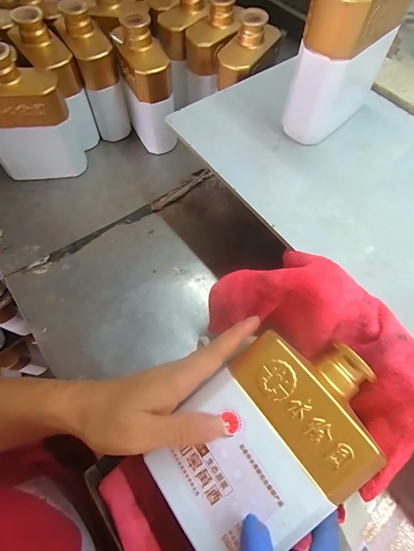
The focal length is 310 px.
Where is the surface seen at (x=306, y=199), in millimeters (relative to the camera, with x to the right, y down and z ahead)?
(98, -75, 303)

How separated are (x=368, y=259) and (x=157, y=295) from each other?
238mm

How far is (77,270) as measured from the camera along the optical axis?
1.342 feet

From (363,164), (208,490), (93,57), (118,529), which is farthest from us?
(93,57)

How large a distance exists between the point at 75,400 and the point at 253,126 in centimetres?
32.5

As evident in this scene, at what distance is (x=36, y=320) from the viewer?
0.37 metres

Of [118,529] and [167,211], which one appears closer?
[118,529]

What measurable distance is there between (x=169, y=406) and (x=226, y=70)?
406mm

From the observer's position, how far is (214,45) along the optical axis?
41.6 cm

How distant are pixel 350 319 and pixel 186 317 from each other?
7.80 inches

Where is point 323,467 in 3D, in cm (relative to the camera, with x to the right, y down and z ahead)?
(7.4, 12.1, 19.9)

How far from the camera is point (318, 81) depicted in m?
0.28

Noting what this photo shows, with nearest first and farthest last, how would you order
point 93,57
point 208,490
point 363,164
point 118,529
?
point 208,490 < point 118,529 < point 363,164 < point 93,57

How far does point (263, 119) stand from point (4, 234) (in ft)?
1.23

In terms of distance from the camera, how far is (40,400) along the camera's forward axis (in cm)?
24.9

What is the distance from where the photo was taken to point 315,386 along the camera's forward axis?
21.2 cm

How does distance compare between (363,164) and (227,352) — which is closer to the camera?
(227,352)

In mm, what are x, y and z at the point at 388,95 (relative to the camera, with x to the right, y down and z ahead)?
(217, -216, 365)

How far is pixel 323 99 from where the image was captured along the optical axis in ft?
0.96

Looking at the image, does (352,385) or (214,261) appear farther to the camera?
(214,261)

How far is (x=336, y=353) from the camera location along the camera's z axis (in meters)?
0.23

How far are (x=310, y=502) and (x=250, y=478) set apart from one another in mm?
39

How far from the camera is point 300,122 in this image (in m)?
0.32
